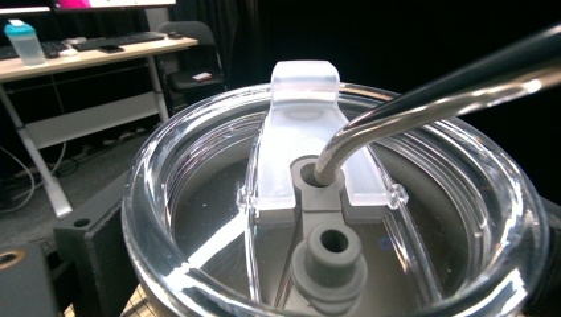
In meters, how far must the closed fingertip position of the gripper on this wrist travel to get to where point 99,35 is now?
2.008

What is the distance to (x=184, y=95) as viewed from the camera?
2.062 m

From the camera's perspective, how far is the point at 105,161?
6.273 ft

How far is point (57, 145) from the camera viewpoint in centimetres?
177.9

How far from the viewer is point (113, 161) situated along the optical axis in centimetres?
191.2

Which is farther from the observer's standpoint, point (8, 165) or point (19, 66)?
point (8, 165)

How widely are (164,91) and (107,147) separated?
0.613 meters

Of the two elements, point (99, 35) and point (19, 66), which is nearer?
point (19, 66)

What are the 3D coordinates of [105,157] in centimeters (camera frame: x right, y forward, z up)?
(-119.3, 194.2, 0.7)

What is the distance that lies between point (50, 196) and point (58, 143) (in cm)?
38.5

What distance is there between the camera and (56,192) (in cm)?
158.2

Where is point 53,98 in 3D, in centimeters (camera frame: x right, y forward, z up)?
(-125.7, 157.6, 33.5)

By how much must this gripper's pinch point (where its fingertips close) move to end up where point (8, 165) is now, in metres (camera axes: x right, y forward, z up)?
(-1.601, 1.554, -0.033)

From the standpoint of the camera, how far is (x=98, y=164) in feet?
6.179

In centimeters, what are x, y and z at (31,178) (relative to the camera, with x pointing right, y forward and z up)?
(-151.1, 172.4, -12.2)

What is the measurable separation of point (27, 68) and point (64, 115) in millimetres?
523

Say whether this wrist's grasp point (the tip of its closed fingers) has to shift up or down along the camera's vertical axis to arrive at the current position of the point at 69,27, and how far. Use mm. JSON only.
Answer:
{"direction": "up", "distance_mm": 732}

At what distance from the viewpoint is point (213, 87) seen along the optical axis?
2.011 metres

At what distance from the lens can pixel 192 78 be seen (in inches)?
81.69

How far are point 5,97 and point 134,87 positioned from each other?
60.8cm

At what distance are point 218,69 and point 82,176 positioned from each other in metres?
1.160

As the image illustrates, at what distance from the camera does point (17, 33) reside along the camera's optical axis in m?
1.132

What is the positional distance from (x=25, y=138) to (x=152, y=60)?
79.4 cm
